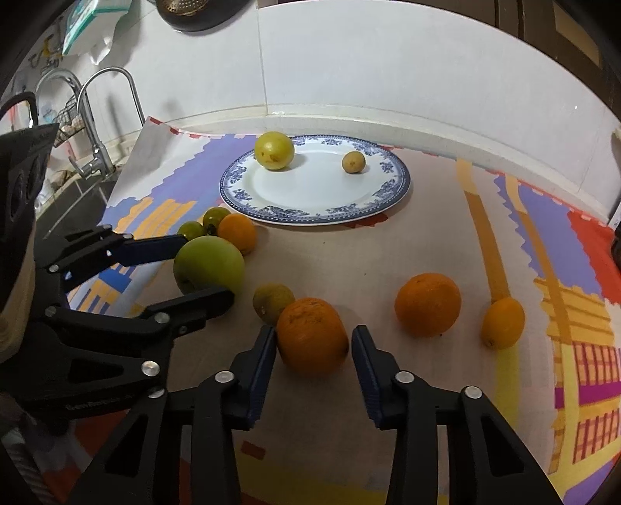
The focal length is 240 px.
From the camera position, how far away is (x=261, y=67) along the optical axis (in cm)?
27.6

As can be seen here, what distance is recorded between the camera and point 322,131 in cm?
33.0

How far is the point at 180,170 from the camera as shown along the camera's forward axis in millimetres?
320

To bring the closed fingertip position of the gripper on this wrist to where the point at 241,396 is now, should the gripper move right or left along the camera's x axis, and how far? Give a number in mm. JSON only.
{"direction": "left", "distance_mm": 25}

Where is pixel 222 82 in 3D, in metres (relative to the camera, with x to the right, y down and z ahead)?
(-0.162, -0.327, 0.305)

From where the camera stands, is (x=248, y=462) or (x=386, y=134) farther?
(x=386, y=134)

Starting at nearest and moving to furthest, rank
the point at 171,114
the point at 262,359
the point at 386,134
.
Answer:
the point at 262,359 < the point at 386,134 < the point at 171,114

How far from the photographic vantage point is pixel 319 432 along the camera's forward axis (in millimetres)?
106

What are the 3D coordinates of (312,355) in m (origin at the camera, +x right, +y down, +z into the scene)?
(-0.001, 0.040, 0.103)

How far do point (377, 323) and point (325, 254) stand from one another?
69mm

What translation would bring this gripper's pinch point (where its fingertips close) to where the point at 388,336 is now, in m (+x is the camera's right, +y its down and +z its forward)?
(0.046, 0.007, 0.012)

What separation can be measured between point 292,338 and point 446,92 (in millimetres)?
359

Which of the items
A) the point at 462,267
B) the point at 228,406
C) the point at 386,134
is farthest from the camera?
the point at 386,134

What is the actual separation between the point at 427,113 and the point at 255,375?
37.1 cm

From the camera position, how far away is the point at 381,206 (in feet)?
0.663

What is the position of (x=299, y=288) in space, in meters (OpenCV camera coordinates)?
(-0.010, 0.015, 0.168)

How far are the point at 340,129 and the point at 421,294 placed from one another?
29.8 cm

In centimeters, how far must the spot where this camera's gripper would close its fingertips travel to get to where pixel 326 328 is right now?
2.5

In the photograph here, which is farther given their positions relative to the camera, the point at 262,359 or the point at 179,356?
the point at 179,356

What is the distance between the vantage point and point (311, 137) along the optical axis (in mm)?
327

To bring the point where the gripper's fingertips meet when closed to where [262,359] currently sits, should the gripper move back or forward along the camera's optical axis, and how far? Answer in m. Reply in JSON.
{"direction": "back", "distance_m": 0.040}

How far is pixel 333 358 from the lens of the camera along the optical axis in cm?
10.5

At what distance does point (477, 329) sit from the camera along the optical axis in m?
0.137

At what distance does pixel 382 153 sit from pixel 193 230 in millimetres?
248

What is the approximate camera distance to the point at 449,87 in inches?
8.68

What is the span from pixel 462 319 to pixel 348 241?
11.0 centimetres

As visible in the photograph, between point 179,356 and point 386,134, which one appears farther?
point 386,134
